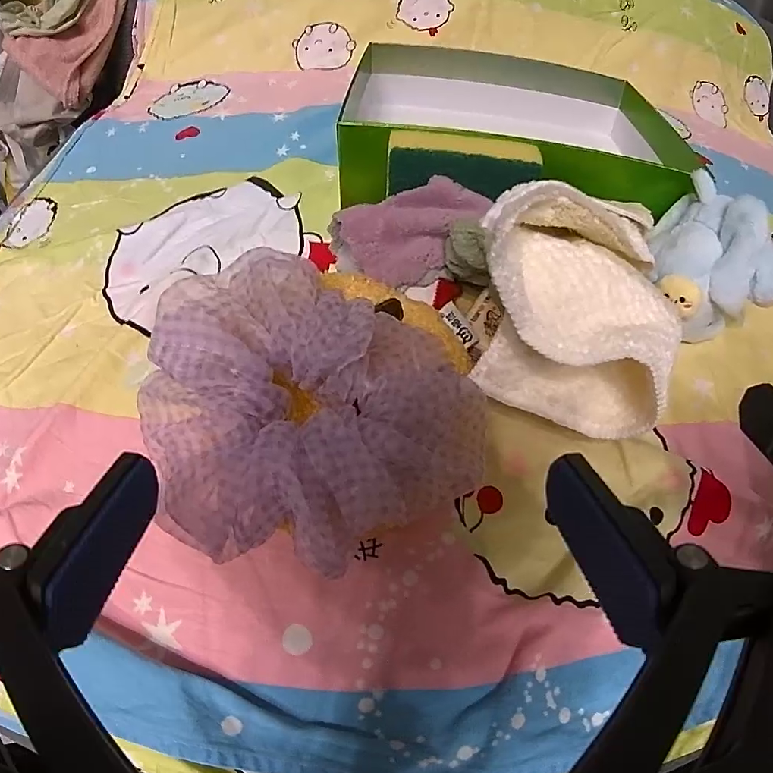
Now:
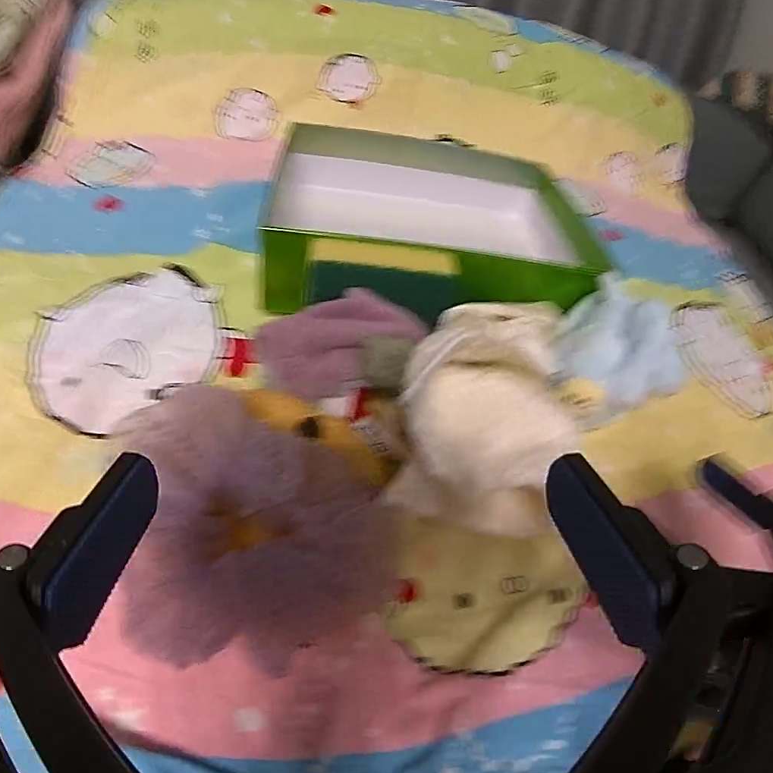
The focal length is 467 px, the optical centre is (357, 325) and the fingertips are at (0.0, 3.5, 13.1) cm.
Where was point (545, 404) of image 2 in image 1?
[641, 286]
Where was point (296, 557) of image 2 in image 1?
[360, 433]
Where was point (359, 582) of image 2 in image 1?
[432, 471]
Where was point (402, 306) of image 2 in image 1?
[487, 195]
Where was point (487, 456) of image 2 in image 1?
[579, 329]
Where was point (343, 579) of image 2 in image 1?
[413, 464]
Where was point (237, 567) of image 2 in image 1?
[294, 439]
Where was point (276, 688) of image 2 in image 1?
[330, 604]
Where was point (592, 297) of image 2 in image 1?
[685, 199]
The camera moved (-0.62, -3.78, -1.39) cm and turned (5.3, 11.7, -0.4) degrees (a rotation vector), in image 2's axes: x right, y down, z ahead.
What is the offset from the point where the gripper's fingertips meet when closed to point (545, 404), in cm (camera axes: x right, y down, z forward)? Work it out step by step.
Match in image 1: (641, 286)
Lens distortion: too large to triangulate
Estimated depth ≈ 21.4 cm
Right of the camera ≈ 9.2 cm
Down from the camera ≈ 3.9 cm
Offset = (right, down, depth) - fingertips = (9.2, 3.9, 21.4) - (0.0, 3.5, 13.1) = (9.2, 0.4, 8.3) cm
Between the fingers? no
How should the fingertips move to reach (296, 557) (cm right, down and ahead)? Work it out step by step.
Match in image 1: (360, 433)
Lens distortion: too large to triangulate
Estimated depth ≈ 15.1 cm
Right of the camera ≈ -2.2 cm
Down from the camera ≈ 8.3 cm
Offset = (right, down, depth) - fingertips = (-2.2, 8.3, 15.1) - (0.0, 3.5, 13.1) = (-2.2, 4.8, 2.0) cm
Between the fingers? no
